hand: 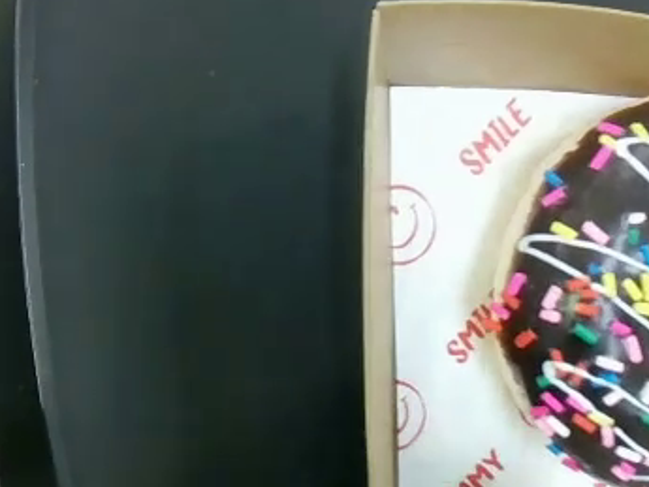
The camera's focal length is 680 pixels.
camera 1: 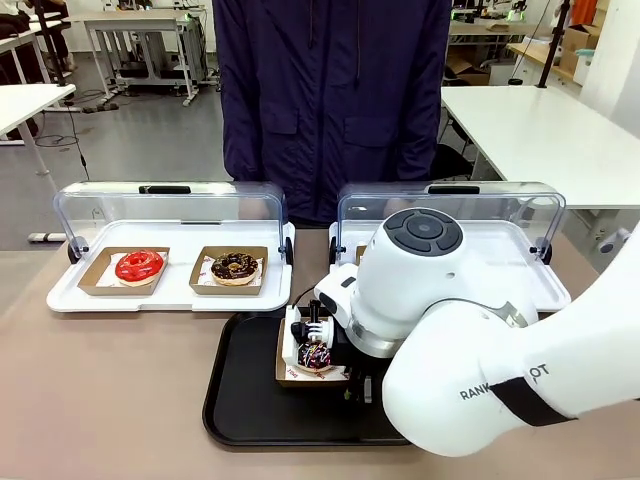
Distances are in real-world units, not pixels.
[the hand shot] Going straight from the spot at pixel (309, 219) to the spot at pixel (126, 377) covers 0.057 metres.
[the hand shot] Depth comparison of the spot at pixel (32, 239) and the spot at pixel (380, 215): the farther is the spot at pixel (32, 239).
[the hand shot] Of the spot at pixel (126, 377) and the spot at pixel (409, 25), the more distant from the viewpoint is the spot at pixel (126, 377).
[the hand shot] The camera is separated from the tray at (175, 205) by 0.152 metres.
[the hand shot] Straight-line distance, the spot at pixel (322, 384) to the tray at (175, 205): 0.054 metres.
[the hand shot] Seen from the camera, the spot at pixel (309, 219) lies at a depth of 0.155 metres.
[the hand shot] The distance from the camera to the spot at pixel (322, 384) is 0.159 metres.
